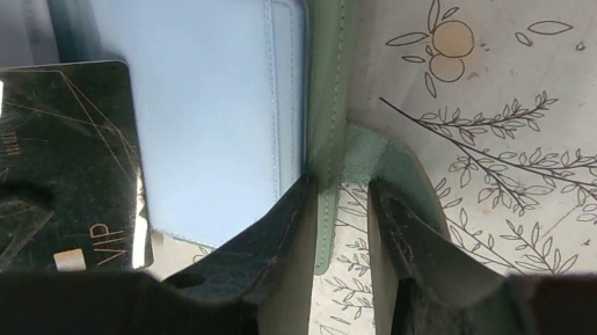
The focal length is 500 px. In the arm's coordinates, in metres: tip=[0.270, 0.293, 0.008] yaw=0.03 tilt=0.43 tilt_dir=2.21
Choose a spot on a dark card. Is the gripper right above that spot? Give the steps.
Dark card: pixel (20, 128)
Going straight down, the gripper lands at: (343, 185)
Offset right in the image ≈ -0.086 m
Offset up in the image ≈ 0.022 m
Image right, in the arm's axes = (cos(yaw), sin(yaw)) = (cos(0.03), sin(0.03)) = (1.000, 0.030)
Image up, in the arm's axes = (-sin(yaw), cos(yaw)) = (-0.030, 1.000)
Move = offset right × image right + offset up × image up = -0.086 × (1.000, 0.030) + 0.022 × (-0.030, 1.000) = (-0.087, 0.019) m
Goal = tip + move = (0.270, 0.293) + (-0.087, 0.019) = (0.183, 0.312) m
Length of the move = √((-0.087)² + 0.019²) = 0.089 m
Lined up (within 0.02 m)? 0.089 ≥ 0.02, so no
